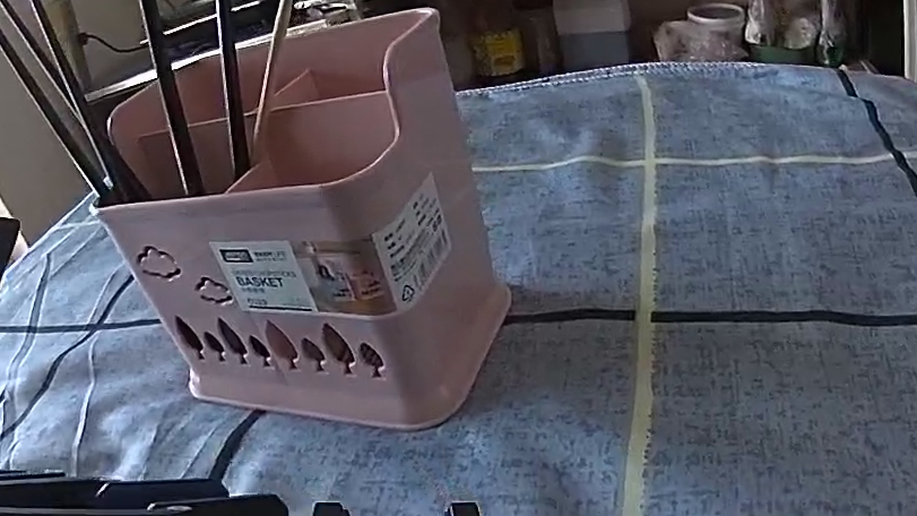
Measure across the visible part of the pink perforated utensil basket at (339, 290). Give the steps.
Actual size ≈ 15.1 cm
Edges: (141, 287), (477, 199)
Size in the image = √((477 - 141)² + (287 - 199)²) = 347 px
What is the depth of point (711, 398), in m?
0.238
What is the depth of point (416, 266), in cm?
24.7
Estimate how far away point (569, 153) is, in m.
0.427
